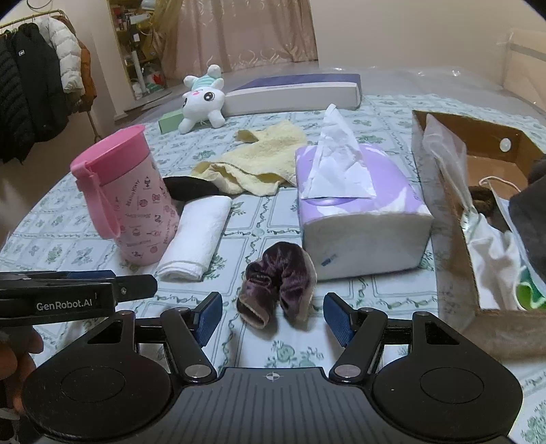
point (267, 236) depth (from camera):
26.0 cm.
depth at point (291, 192):
31.2 cm.
depth reading for the purple velvet scrunchie @ (278, 281):
17.6 cm.
more distant of the long purple-and-white box @ (296, 93) / the yellow cloth @ (259, 160):
The long purple-and-white box.
front-most of the cardboard box @ (454, 211), the green box @ (170, 122):
The cardboard box.
the white plush toy @ (203, 101) z distance from camera:
55.0 cm.
